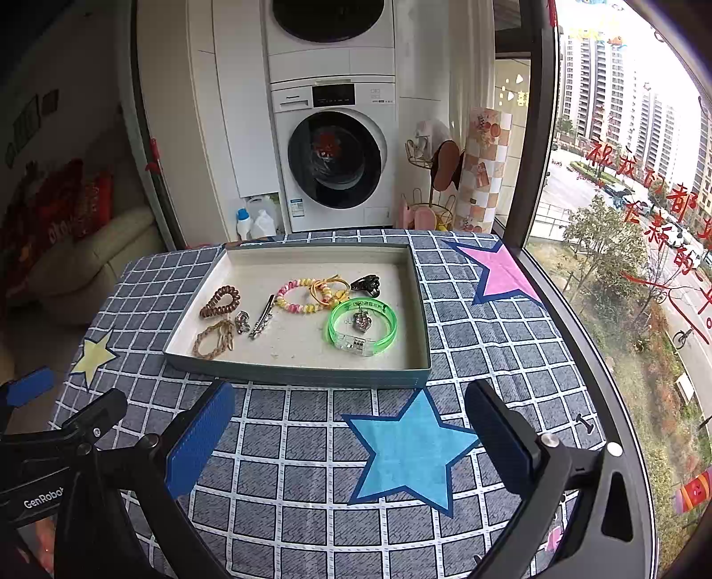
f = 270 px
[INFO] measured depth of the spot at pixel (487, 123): 0.704 m.
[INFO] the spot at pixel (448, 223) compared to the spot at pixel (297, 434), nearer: The spot at pixel (297, 434).
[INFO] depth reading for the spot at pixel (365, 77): 0.936 m.
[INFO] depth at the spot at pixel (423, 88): 1.042 m.
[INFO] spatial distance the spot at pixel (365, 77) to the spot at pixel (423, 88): 0.332 m.
